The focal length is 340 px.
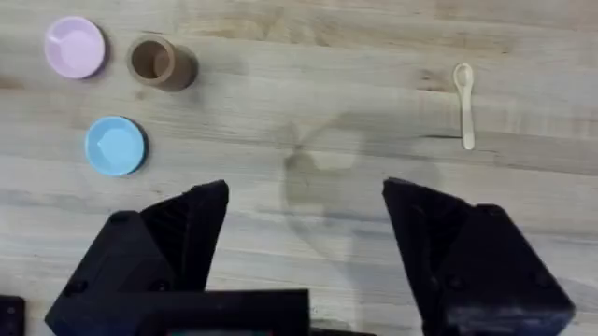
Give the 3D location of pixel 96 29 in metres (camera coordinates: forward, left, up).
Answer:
(0.436, 0.264, 0.172)

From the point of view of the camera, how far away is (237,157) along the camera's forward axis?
456 millimetres

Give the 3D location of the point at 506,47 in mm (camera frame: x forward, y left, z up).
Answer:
(439, -262, 150)

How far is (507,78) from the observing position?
442 millimetres

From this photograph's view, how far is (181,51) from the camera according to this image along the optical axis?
417 millimetres

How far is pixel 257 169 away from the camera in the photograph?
0.457 metres

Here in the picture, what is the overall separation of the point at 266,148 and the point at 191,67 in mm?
140

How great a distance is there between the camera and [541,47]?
439 millimetres

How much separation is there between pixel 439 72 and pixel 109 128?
0.438m

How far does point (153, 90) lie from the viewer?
0.452 metres

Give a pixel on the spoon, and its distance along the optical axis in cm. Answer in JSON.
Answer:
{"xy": [463, 103], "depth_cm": 44.4}

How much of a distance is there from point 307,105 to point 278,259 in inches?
8.37

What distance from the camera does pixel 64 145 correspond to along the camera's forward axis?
459 millimetres

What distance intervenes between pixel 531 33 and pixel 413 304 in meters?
0.389

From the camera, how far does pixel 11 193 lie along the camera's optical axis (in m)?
0.465
